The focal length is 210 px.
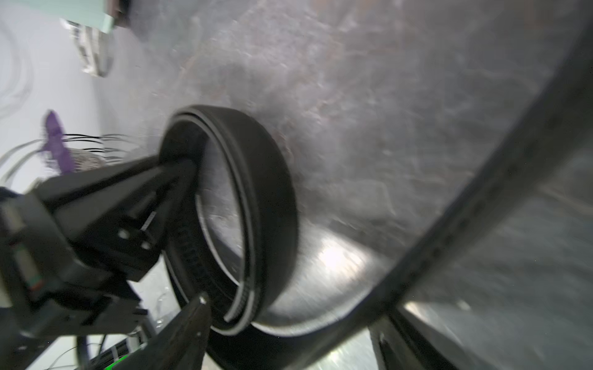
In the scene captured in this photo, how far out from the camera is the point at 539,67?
0.061 meters

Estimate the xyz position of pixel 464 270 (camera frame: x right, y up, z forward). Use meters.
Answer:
(0.069, -0.031, 0.083)

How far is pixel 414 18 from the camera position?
7.7 cm

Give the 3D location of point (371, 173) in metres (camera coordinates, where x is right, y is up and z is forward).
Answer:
(0.035, 0.006, 0.094)

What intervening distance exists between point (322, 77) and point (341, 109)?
18 mm

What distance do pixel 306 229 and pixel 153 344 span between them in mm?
84

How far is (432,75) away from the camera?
0.076 metres

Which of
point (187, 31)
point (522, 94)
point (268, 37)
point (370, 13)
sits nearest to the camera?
point (522, 94)

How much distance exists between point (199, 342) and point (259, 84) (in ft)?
0.410

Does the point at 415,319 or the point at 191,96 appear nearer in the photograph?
the point at 415,319

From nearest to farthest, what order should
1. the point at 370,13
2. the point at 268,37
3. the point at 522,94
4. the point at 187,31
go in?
the point at 522,94, the point at 370,13, the point at 268,37, the point at 187,31

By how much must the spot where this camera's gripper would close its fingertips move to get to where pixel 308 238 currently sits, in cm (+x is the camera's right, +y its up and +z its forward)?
(0.9, 2.1, 3.3)

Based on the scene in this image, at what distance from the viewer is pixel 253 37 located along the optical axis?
124 millimetres

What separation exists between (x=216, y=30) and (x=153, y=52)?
120mm

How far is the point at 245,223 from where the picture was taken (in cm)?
10.9

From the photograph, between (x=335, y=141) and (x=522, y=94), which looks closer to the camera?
(x=522, y=94)

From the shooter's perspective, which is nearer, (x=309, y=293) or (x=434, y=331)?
(x=434, y=331)

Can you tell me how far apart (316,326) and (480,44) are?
15.6 cm

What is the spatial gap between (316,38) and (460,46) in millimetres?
59

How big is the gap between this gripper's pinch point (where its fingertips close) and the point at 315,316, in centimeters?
5.6

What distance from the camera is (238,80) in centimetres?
13.8

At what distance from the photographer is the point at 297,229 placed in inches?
5.15

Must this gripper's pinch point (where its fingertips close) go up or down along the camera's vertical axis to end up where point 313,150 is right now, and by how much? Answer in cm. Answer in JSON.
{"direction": "up", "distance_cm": 6.9}

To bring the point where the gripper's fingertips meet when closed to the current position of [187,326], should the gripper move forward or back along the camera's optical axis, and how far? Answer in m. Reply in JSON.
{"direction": "back", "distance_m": 0.023}

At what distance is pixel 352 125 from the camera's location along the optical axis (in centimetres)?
9.6

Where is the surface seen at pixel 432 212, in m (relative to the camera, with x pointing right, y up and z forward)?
(0.057, -0.010, 0.084)

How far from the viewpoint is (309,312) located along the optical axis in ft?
0.464
